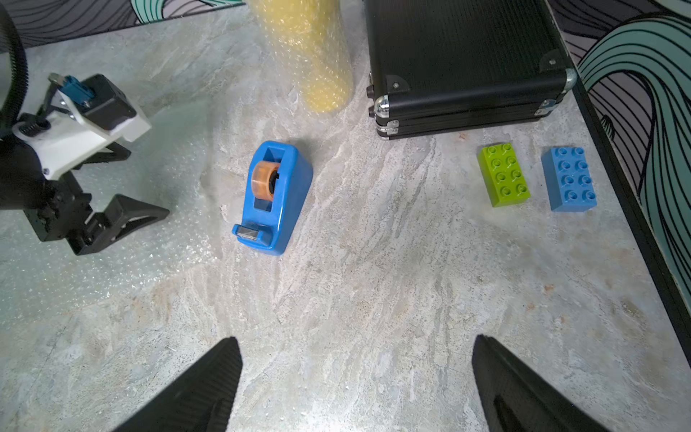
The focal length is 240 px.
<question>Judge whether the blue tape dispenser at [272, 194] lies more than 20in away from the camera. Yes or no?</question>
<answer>no</answer>
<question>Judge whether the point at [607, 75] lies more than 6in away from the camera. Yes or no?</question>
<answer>yes</answer>
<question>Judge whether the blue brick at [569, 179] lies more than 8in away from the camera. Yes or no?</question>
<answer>yes</answer>
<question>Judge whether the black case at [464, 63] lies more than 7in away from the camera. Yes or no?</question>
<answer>yes</answer>
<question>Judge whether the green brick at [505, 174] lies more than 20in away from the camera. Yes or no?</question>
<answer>no</answer>
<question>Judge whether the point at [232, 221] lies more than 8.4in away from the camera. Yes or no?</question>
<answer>yes</answer>
